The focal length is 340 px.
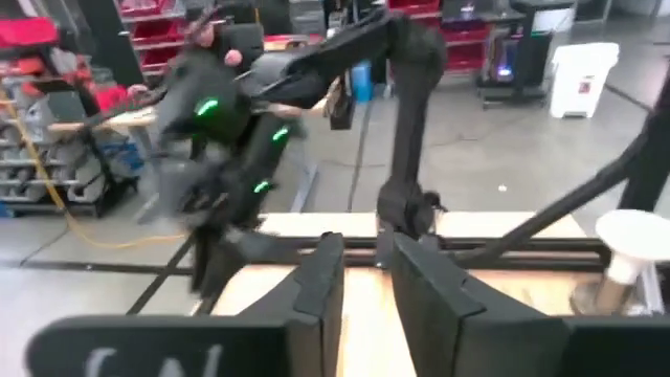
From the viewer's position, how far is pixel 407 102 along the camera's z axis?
0.535m

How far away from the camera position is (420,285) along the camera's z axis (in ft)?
0.252

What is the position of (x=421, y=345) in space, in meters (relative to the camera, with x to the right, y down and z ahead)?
(0.020, 0.036, 0.079)

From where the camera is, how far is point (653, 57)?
168.99 inches

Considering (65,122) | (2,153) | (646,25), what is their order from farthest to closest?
1. (646,25)
2. (2,153)
3. (65,122)

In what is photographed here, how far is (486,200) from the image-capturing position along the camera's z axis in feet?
7.541

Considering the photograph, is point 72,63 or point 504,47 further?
point 504,47

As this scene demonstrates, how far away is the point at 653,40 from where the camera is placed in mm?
4774

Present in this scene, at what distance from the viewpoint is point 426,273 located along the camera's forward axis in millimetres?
75

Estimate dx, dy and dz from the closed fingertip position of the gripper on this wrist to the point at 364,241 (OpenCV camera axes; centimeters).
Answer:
(4.8, 8.8, 62.0)

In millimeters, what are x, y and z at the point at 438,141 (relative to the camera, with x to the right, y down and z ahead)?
(933, -462, 3145)

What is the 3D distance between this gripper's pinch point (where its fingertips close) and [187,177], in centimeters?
23.8

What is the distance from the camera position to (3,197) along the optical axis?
267.3cm

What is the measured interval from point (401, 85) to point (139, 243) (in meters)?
2.340

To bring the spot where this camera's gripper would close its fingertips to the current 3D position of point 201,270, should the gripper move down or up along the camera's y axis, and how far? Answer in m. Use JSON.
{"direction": "down", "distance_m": 0.064}

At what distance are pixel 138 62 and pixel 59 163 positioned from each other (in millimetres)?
2830

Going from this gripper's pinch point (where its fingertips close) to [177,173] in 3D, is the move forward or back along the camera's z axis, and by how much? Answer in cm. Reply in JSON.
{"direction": "forward", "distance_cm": 19.0}

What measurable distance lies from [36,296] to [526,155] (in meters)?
3.509

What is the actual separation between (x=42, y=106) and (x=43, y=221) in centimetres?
105.4

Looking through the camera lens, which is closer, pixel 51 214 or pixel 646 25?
pixel 51 214

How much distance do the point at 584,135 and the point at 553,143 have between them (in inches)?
13.29

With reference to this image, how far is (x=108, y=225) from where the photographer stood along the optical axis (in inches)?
98.89

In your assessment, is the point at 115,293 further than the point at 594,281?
Yes

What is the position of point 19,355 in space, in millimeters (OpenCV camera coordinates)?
(-1536, 791, 1624)

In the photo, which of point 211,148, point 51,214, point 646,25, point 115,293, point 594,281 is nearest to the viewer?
point 211,148

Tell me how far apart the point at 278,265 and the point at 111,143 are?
2940 millimetres

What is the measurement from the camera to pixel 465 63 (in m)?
4.132
